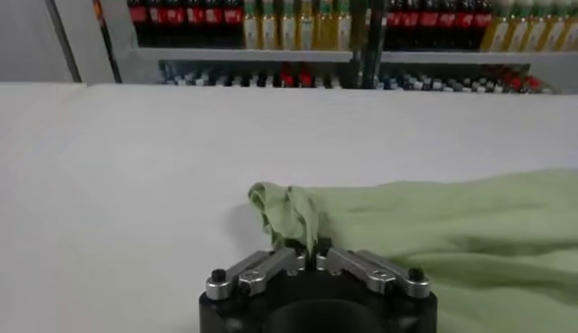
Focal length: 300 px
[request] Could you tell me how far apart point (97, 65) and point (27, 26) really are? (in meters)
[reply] 0.39
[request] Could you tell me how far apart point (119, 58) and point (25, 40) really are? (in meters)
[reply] 1.13
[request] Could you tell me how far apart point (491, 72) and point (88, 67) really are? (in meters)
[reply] 2.20
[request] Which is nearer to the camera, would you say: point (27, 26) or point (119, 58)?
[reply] point (119, 58)
